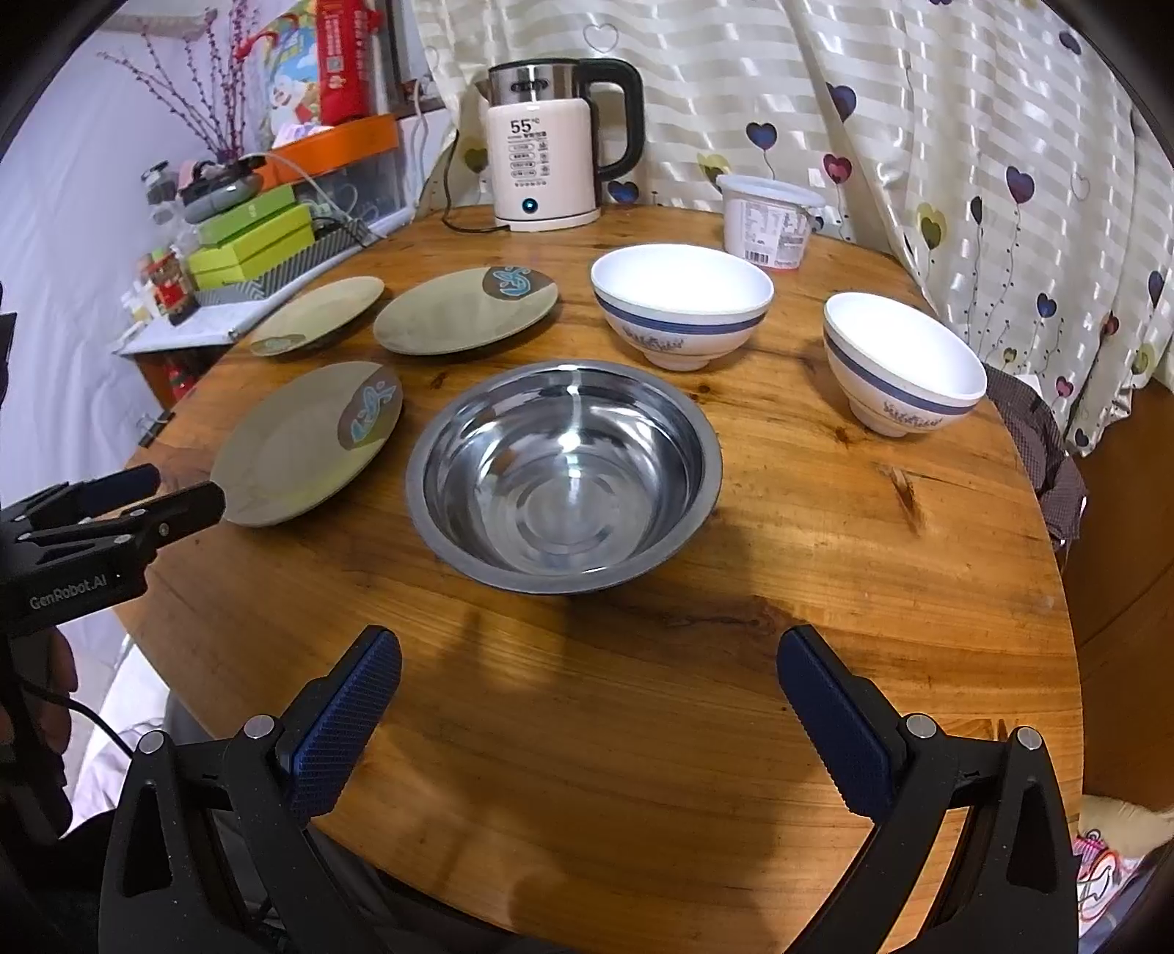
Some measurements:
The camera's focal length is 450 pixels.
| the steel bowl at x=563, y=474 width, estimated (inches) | 5.0 |
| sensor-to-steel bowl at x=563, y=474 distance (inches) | 8.7 |
